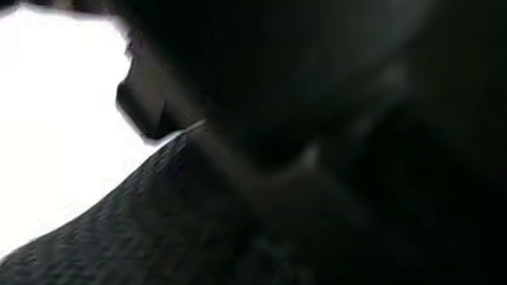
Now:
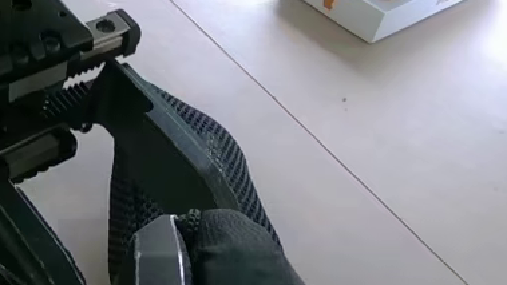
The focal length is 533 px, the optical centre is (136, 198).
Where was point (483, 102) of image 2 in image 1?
out of view
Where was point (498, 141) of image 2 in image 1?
out of view
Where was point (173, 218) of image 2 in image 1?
on the gripper
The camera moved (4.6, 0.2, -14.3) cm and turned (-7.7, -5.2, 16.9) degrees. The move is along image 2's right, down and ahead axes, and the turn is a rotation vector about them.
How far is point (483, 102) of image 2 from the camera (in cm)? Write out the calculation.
Same point in image 1: out of view, so can't triangulate
Estimated depth ≈ 34.1 cm
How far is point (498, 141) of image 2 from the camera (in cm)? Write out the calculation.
Same point in image 1: out of view, so can't triangulate
Estimated depth ≈ 31.9 cm
